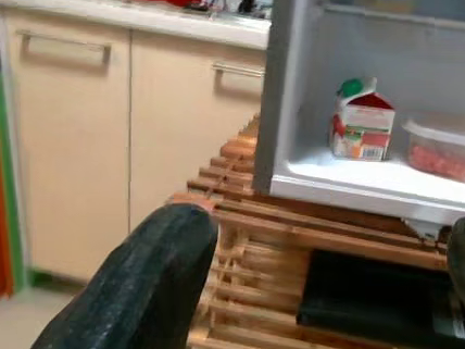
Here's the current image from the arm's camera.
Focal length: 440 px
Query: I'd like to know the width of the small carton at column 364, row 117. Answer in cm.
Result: Best guess: 7.5 centimetres.
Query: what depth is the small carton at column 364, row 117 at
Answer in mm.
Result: Roughly 569 millimetres from the viewpoint.
